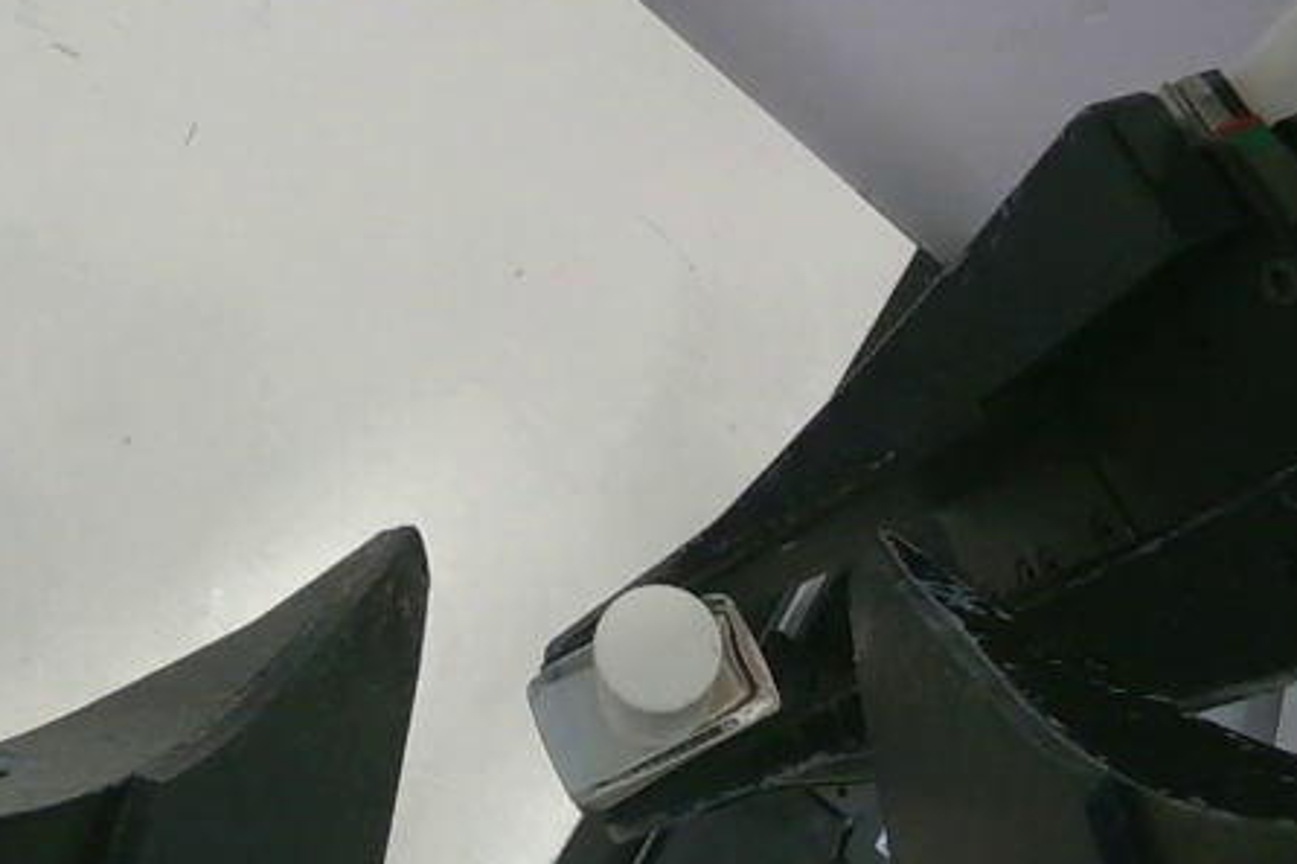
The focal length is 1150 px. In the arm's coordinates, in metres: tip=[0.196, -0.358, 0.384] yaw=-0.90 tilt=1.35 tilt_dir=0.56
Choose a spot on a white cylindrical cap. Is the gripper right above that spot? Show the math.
White cylindrical cap: pixel (658, 632)
Going straight down, the gripper lands at: (252, 818)
Error right in the picture ≈ 0.007 m
Error up in the picture ≈ -0.007 m, ignoring height (the point only appears above the landing spot because of the viewpoint)
Picture right, in the arm's axes = (cos(yaw), sin(yaw)) = (cos(-0.90), sin(-0.90)) = (0.622, -0.783)
Picture up, in the arm's axes = (-sin(yaw), cos(yaw)) = (0.783, 0.622)
Move = error right * picture right + error up * picture up = 0.007 * (0.622, -0.783) + (-0.007) * (0.783, 0.622) = (-0.001, -0.010) m
Target = tip + move = (0.196, -0.358) + (-0.001, -0.010) = (0.195, -0.368) m
Distance to move = sqrt((-0.001)^2 + (-0.010)^2) = 0.010 m
Lined up (within 0.02 m)? 0.010 < 0.02, so yes
